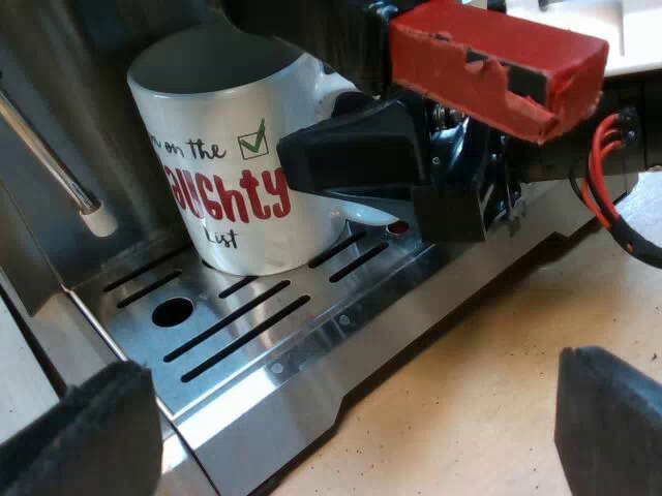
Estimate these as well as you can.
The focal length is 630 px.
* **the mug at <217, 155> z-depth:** 0.252 m
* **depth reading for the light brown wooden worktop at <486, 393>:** 0.300 m
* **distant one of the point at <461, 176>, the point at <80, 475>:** the point at <461, 176>
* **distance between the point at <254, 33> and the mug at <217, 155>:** 0.068 m
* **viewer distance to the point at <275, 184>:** 0.266 m
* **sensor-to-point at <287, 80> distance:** 0.244 m
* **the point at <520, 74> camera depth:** 0.125 m
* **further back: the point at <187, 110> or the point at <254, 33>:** the point at <187, 110>
